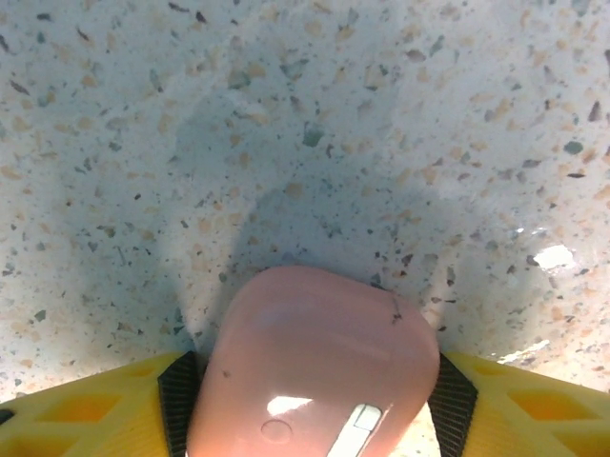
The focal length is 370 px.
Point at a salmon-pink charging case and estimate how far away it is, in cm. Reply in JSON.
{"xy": [315, 371], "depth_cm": 7.2}
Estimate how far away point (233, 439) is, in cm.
7.6
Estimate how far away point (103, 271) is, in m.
0.085
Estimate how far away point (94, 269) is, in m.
0.085
